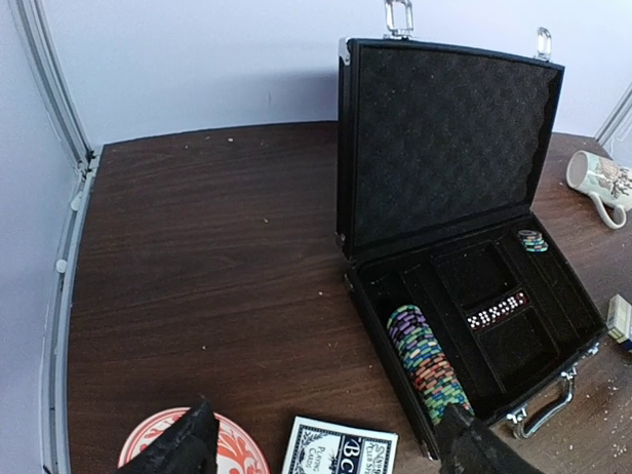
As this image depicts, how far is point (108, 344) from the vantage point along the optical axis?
0.291 m

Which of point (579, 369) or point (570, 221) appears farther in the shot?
point (570, 221)

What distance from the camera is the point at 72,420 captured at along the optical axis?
0.789 ft

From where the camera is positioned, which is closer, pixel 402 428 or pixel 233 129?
pixel 402 428

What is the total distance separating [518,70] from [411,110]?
15.1 cm

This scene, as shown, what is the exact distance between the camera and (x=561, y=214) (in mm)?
479

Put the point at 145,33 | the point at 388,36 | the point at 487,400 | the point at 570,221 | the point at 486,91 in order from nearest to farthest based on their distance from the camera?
the point at 388,36 < the point at 487,400 < the point at 486,91 < the point at 145,33 < the point at 570,221

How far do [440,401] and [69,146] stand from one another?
0.582 metres

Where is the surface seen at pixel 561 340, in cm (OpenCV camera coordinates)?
(28.9, 12.0, 32.3)

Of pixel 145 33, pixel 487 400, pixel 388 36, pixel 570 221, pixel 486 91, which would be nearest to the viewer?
pixel 388 36

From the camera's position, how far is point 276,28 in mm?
398

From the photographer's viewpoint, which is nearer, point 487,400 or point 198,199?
point 487,400

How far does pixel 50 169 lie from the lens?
38.5cm

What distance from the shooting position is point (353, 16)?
404 millimetres

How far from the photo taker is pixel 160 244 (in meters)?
0.366

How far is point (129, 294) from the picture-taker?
1.066 feet

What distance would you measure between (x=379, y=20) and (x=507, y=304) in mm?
406

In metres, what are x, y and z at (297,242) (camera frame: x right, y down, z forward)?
(-0.021, 0.006, 0.387)

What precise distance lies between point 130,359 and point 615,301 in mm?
626

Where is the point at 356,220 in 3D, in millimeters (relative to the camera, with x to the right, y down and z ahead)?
(38, -16, 326)

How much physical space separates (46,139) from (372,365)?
50.7 cm

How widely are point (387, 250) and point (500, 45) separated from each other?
1.412 ft

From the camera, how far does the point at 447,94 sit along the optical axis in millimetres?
287
